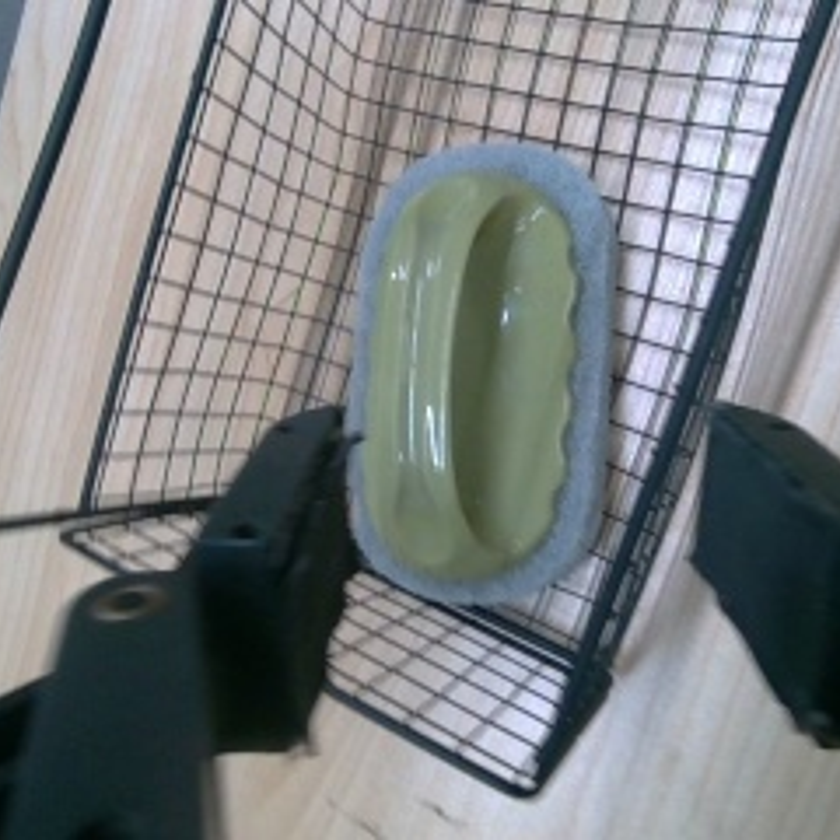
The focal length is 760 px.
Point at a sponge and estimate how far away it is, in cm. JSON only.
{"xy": [477, 411], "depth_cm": 20.3}
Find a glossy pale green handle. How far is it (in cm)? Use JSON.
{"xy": [477, 292], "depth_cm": 20.0}
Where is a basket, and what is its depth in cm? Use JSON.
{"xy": [348, 85], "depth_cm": 26.7}
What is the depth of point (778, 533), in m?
0.082
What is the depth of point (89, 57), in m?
0.157
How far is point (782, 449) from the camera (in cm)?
8.7
